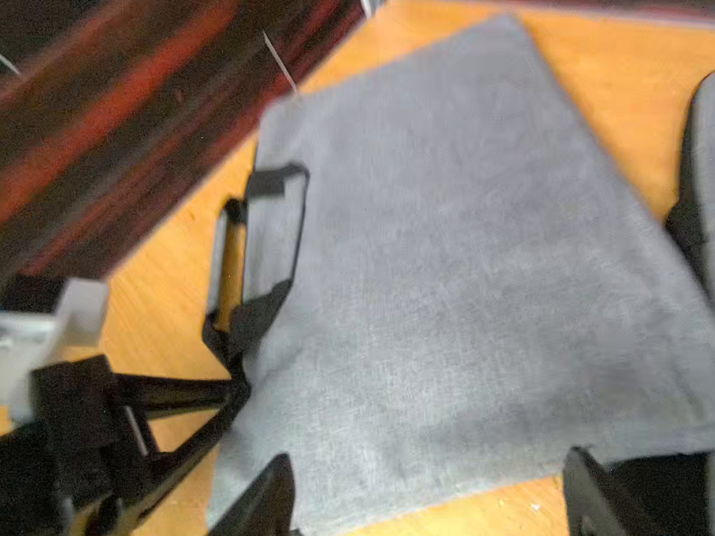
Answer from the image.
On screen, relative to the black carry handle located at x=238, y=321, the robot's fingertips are lower.
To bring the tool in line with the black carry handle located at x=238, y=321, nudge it left.
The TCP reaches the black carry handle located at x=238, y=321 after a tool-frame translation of 128 mm left, 81 mm down and 168 mm forward.
